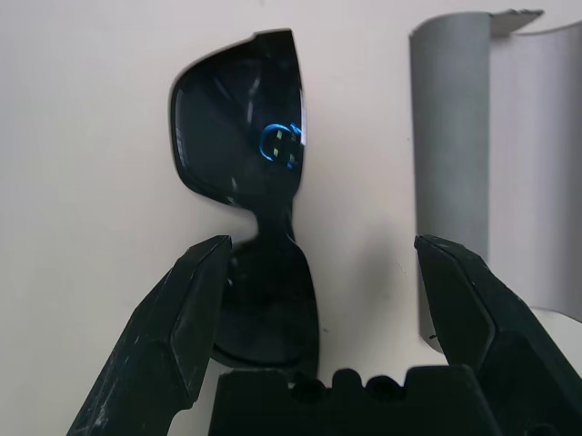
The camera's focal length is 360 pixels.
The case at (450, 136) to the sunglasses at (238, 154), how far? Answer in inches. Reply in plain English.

I'd say 3.6 inches.

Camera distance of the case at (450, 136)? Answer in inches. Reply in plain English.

Roughly 6.0 inches.

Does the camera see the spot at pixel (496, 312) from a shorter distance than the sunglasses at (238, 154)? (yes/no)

yes

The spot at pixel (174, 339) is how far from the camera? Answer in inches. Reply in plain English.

Looks like 3.0 inches.

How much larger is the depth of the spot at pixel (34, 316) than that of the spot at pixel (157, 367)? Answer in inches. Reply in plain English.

Roughly 2.3 inches farther from the camera.

